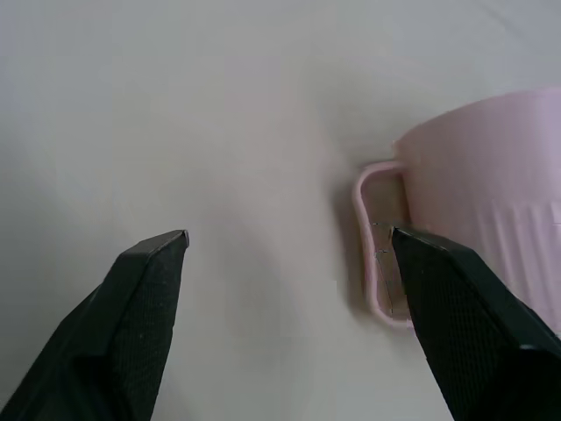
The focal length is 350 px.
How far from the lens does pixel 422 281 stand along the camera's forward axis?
0.268ft

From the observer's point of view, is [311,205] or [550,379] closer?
[550,379]

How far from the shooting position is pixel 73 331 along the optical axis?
5.8 cm

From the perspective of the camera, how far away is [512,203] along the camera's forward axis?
0.14m

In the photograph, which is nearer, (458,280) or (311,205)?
(458,280)

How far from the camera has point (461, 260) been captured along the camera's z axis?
70mm

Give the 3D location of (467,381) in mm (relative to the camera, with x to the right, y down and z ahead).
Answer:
(37, 33, 65)

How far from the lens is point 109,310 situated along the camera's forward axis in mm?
60

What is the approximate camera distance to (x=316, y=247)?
0.18m

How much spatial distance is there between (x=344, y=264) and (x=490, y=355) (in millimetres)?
118

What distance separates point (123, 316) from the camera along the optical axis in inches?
2.34

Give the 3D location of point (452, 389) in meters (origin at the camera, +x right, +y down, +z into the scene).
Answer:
(0.036, 0.037, 0.069)

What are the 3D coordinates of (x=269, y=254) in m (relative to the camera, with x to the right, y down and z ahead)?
(-0.002, 0.022, 0.167)

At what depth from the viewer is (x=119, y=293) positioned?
0.06m

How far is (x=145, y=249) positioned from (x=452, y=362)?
69 mm

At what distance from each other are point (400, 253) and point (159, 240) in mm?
64

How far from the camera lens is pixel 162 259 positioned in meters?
0.08

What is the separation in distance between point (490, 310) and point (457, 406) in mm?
23

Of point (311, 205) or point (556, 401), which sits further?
point (311, 205)

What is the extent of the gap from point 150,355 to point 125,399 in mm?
11
